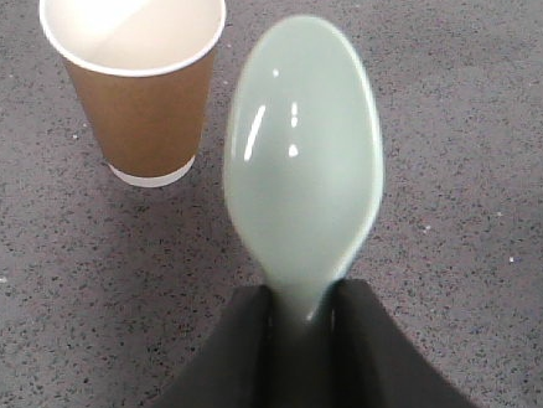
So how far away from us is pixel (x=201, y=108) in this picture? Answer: 34.9 centimeters.
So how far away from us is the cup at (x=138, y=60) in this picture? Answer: 36.5 centimeters.
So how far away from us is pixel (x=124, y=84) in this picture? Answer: 28.8 centimeters.
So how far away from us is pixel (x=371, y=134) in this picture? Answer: 12.6 centimeters.
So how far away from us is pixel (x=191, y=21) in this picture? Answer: 33.3 centimeters.
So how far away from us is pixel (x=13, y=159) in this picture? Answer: 40.2 centimeters.
